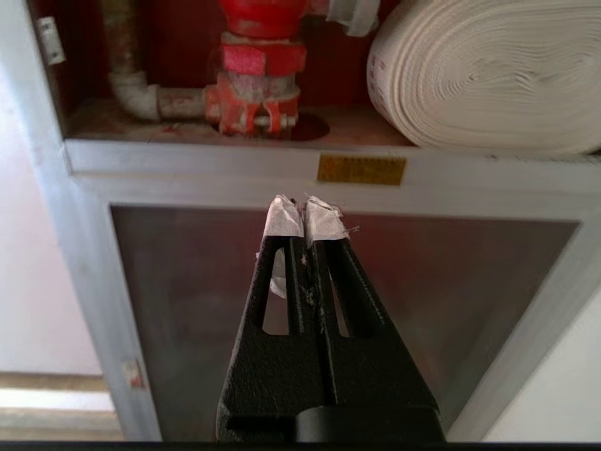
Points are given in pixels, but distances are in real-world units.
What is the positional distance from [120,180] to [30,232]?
17.69 inches

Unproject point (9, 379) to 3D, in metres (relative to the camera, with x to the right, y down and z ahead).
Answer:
(-0.762, 0.405, 0.993)

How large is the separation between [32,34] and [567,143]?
0.54 meters

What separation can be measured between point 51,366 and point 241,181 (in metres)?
0.91

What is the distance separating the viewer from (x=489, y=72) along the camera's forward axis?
42.1 cm

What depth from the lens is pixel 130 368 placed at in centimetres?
62.2

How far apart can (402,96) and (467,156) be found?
0.297 ft

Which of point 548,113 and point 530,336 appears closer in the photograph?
point 548,113

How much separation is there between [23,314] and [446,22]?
984mm

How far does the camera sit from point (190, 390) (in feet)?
2.23

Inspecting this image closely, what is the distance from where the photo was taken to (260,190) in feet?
1.43

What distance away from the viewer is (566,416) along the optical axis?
0.61 meters

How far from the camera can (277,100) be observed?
1.419 feet

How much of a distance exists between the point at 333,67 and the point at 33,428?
124.5 cm

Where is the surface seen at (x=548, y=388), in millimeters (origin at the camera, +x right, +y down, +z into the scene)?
(377, 248, 644)

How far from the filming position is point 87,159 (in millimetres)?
407

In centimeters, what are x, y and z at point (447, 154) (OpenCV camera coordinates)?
(15.1, -7.3, 43.0)

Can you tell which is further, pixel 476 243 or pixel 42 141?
pixel 476 243

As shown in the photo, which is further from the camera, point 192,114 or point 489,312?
point 489,312

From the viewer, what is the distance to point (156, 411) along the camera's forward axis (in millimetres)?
714

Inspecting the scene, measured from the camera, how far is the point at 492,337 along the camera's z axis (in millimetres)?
626
